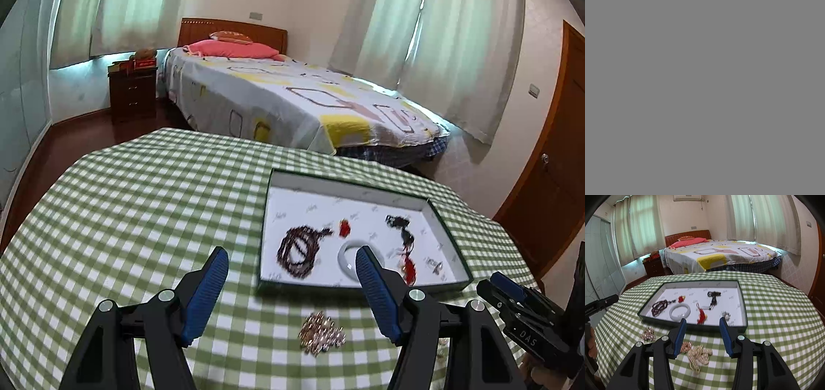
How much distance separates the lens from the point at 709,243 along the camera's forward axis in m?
1.597

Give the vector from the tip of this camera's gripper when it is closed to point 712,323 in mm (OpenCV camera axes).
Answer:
(25, 31, 108)

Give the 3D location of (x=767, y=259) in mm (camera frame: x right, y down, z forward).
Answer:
(800, -477, 841)

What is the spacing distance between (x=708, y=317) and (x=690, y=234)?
8.882 feet

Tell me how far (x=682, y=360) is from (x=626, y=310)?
37.6 centimetres

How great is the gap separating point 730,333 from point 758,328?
0.557 feet

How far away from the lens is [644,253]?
5.969ft

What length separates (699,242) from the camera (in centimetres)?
190.9

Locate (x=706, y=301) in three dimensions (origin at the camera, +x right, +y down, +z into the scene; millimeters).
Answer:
(13, 13, 311)

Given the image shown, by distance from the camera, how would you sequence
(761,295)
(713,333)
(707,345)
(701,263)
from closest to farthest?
(707,345), (713,333), (761,295), (701,263)

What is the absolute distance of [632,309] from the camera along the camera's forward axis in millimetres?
334

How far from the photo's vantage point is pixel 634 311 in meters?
0.321

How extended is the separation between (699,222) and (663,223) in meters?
1.073

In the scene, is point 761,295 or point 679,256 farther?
point 679,256

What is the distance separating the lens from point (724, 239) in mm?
2007

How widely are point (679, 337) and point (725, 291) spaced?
0.948 feet

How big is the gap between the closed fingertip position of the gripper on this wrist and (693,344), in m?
0.101

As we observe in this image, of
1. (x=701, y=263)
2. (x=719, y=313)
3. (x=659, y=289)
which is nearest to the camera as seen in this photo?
(x=719, y=313)

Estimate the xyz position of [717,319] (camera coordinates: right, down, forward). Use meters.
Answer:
(0.041, 0.058, 0.246)

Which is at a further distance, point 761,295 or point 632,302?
point 632,302

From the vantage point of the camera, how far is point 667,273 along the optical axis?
2.127m

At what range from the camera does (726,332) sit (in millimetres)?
88

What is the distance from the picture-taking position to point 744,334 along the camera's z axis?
196 mm

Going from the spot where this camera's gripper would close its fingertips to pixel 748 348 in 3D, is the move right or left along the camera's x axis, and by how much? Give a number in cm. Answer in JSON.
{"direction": "right", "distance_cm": 3.7}

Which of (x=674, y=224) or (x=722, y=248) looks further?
(x=674, y=224)

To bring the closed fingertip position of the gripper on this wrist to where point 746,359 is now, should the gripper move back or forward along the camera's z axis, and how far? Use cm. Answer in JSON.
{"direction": "back", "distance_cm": 8.0}

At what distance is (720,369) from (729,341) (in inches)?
4.86
